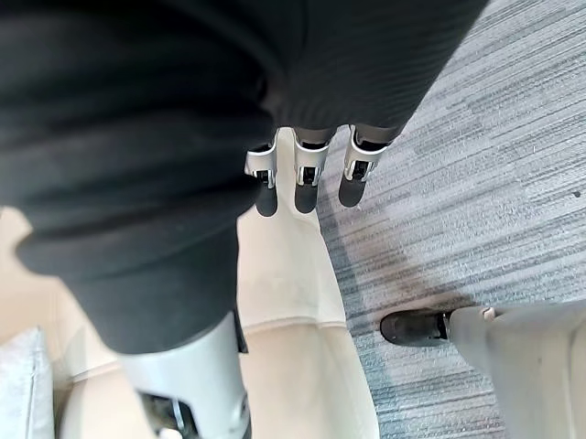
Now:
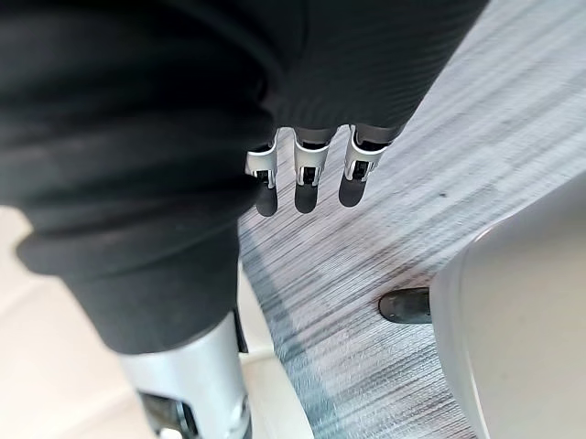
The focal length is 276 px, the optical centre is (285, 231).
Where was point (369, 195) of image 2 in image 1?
[487, 179]
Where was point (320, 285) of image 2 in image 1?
[404, 266]
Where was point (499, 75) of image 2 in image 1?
out of view
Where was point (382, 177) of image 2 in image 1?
[508, 162]
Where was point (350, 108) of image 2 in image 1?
on the gripper
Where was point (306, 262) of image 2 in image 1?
[392, 239]
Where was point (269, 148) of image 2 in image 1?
on the gripper
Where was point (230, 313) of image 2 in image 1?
on the gripper
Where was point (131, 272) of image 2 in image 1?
on the gripper
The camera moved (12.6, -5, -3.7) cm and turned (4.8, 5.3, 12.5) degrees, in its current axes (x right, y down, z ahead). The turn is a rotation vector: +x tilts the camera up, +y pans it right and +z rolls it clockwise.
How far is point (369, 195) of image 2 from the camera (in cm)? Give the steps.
Match in image 1: (487, 179)
Lens distortion: small
Corrected for the turn = (487, 179) rotated by (-4.8, -5.3, -12.5) degrees = (435, 168)
Shift in x = 435 - 369 = 66 px
Pixels from centre = 435 - 285 = 150 px
Depth = (focal length * move right - pixels from centre * move ahead) / shift = (276 * 12.6 - 150 * (-3.7)) / 66 = (3477.6 - (-555)) / 66 = 4032.6 / 66 = 61.1 cm
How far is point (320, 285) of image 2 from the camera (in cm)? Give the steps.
Match in image 1: (404, 266)
Lens distortion: small
Corrected for the turn = (404, 266) rotated by (-4.8, -5.3, -12.5) degrees = (383, 265)
Shift in x = 383 - 320 = 63 px
Pixels from centre = 383 - 285 = 98 px
Depth = (focal length * move right - pixels from centre * move ahead) / shift = (276 * 12.6 - 98 * (-3.7)) / 63 = (3477.6 - (-362.6)) / 63 = 3840.2 / 63 = 61.0 cm
